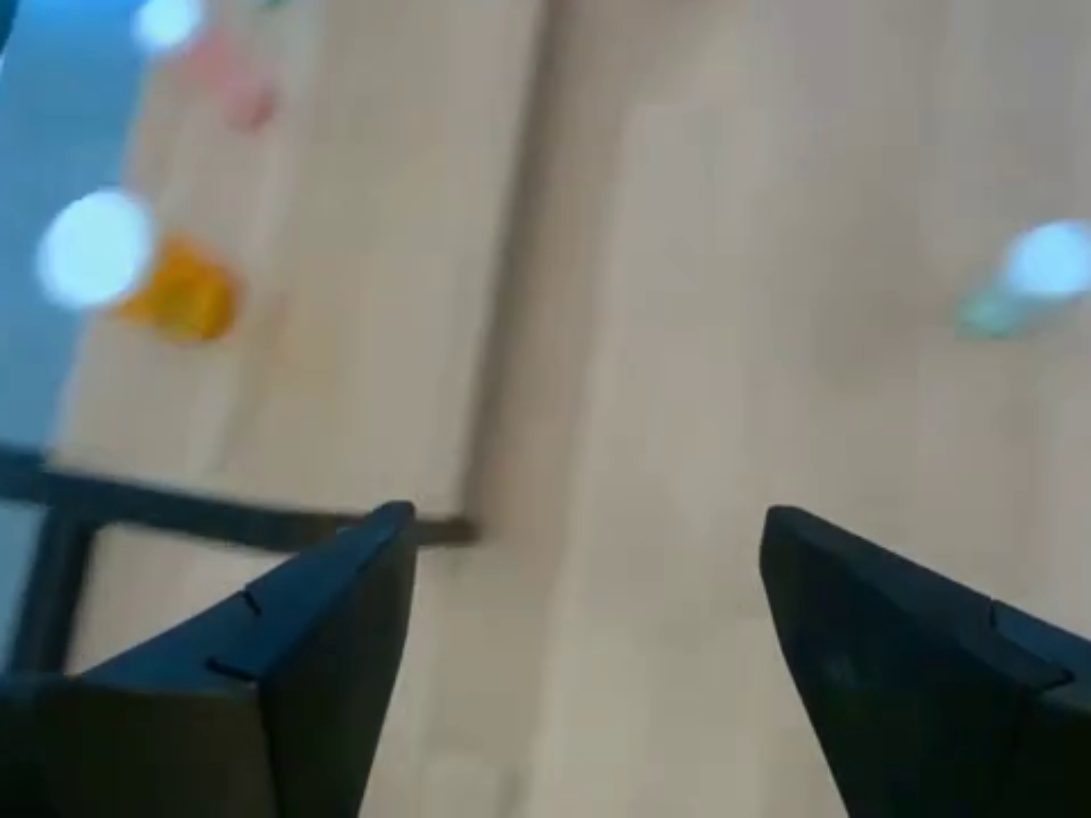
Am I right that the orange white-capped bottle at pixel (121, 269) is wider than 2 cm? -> yes
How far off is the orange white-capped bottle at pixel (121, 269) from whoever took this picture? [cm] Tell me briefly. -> About 26.9 cm.
